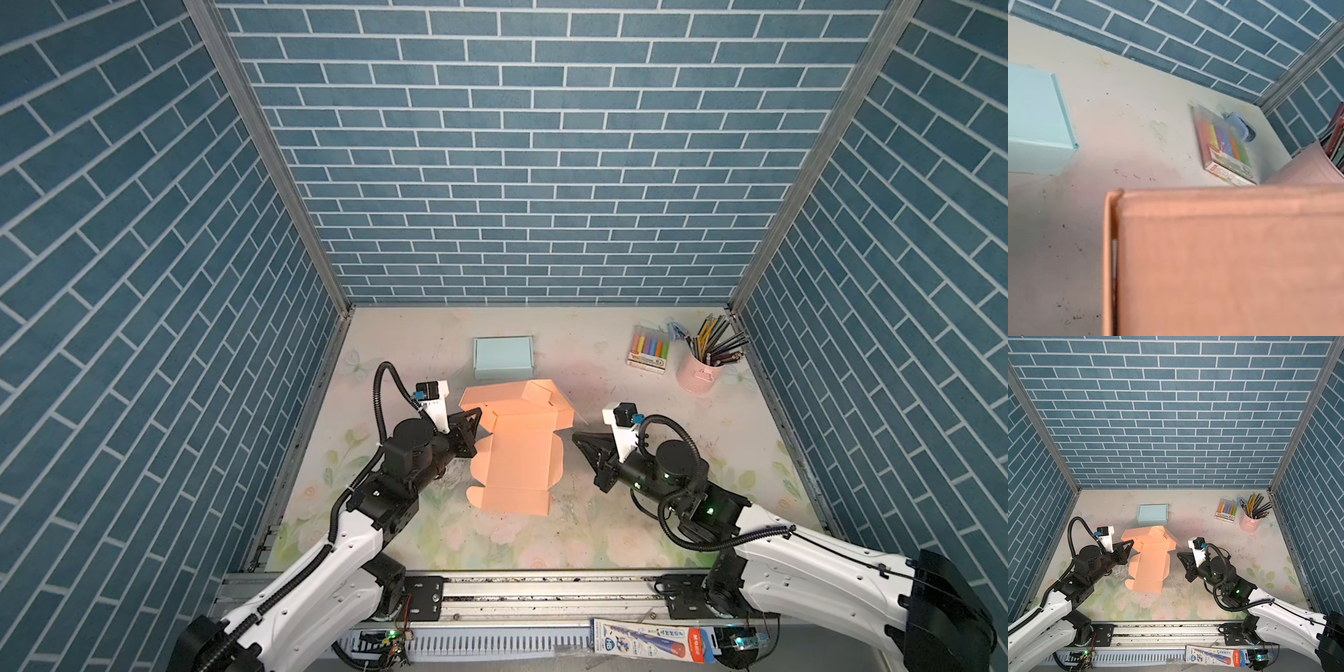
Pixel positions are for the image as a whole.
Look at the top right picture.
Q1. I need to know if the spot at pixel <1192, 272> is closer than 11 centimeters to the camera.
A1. Yes

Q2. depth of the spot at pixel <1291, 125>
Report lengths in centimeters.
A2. Approximately 93.1 centimeters

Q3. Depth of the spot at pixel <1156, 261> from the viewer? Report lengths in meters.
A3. Approximately 0.063 meters

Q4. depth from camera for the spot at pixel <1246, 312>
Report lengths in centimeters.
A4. Approximately 6.3 centimeters

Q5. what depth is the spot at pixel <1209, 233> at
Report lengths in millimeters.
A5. Approximately 68 millimeters

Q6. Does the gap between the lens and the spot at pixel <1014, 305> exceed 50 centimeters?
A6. No

